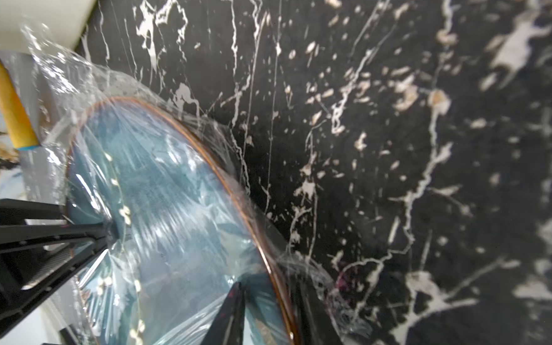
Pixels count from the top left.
Between pixel (58, 17) and pixel (172, 104), how far is it in cm? Just the number.
=> 12.7
Range to pixel (172, 104) in cm? Just the number.
=> 12.4
Is the camera closer to pixel (151, 42) than to pixel (405, 229)? Write 1 for yes and 0 for no.
=> 0
